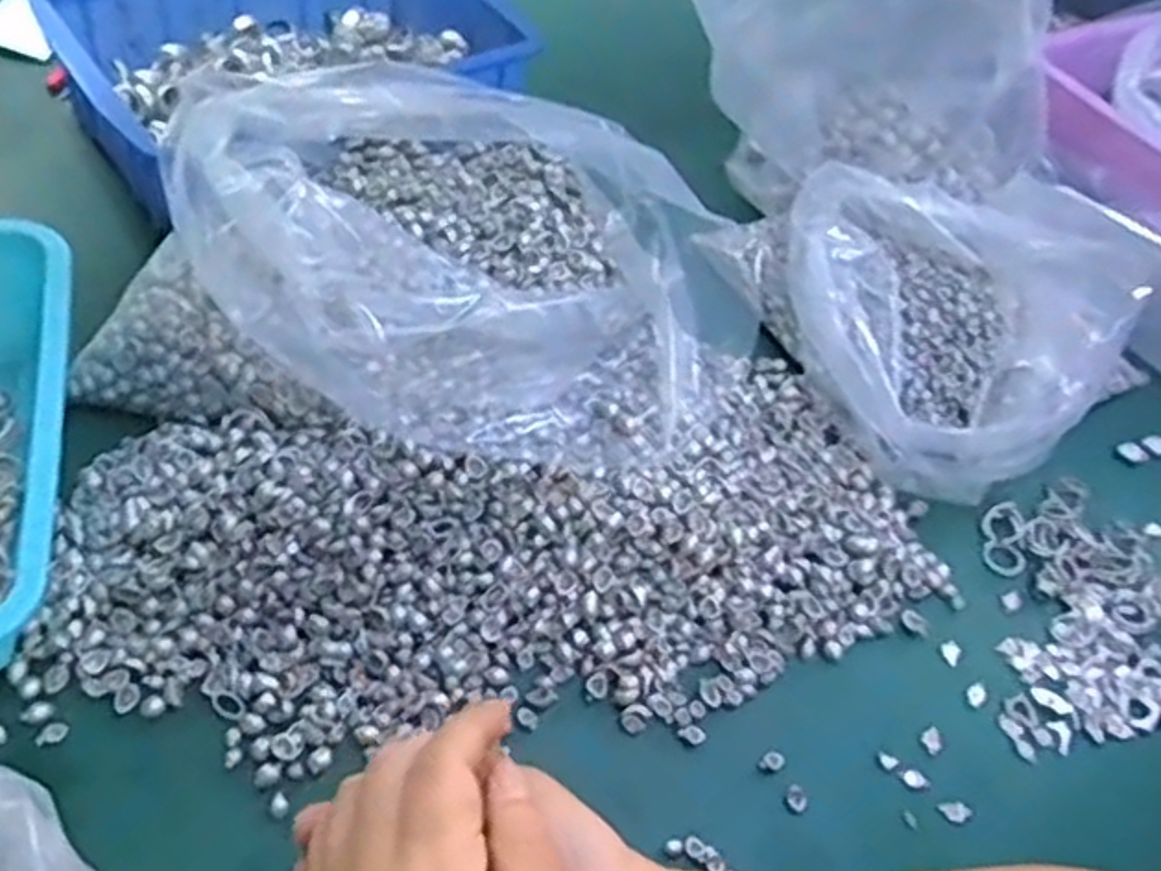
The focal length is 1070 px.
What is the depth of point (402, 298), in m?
0.541
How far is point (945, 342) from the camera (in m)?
0.586
